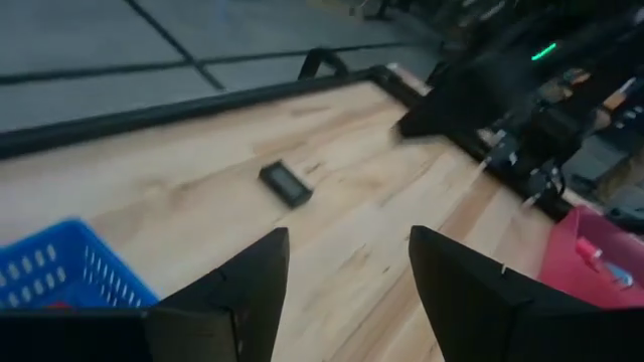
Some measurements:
1. State the gripper-frame displacement from the fingertips to the blue bin at <61, 267>.
left: 20.3 cm; down: 8.3 cm; forward: 10.4 cm
